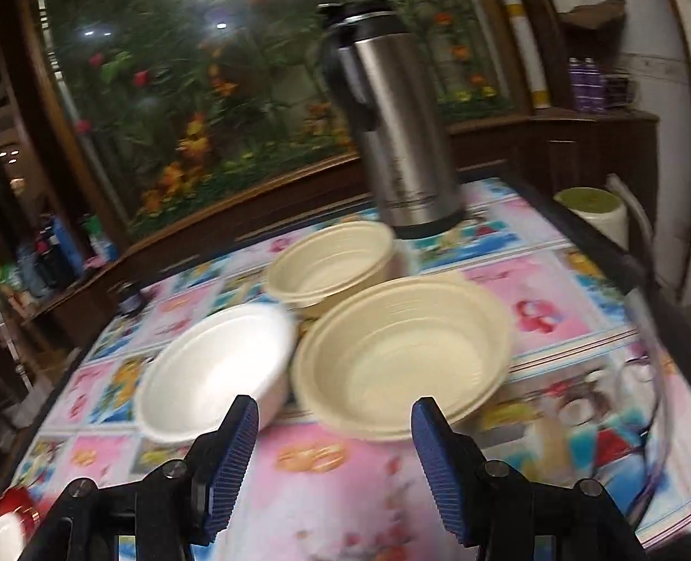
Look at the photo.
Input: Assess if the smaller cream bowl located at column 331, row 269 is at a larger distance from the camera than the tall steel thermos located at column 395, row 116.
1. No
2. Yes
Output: 2.
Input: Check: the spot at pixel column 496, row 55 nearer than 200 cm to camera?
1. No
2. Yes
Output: 2.
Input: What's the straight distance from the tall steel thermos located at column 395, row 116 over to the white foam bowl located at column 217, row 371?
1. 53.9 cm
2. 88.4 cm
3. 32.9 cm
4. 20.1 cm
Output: 3.
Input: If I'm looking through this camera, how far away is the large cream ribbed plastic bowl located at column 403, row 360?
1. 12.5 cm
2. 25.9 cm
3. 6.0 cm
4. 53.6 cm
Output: 2.
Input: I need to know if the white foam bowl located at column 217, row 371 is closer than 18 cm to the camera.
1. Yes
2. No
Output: 2.
